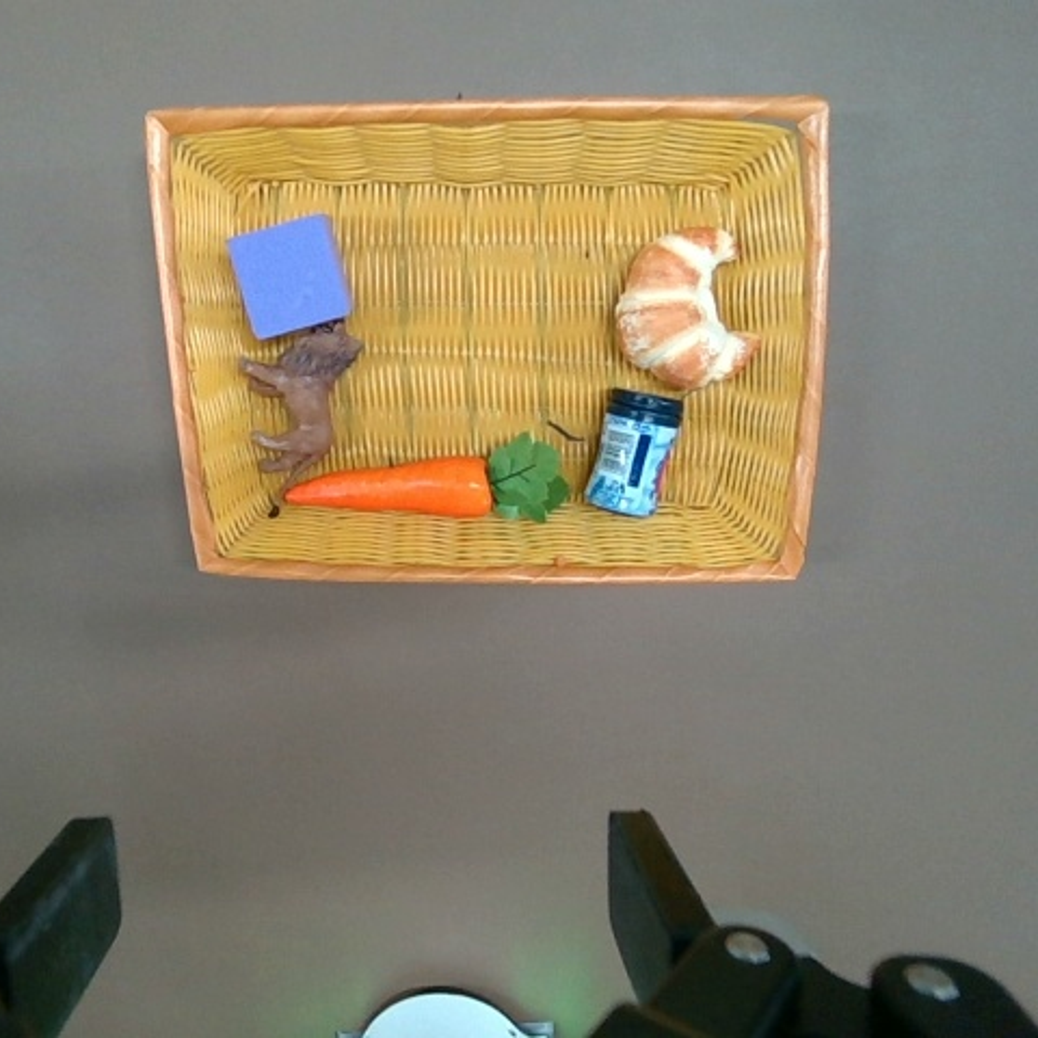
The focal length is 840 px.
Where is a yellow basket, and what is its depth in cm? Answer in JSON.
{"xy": [494, 221], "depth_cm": 54.6}
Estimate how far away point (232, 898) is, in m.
0.672
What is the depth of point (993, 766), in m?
0.620
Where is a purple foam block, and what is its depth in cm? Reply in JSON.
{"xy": [288, 264], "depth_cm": 49.3}
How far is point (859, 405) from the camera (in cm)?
56.4
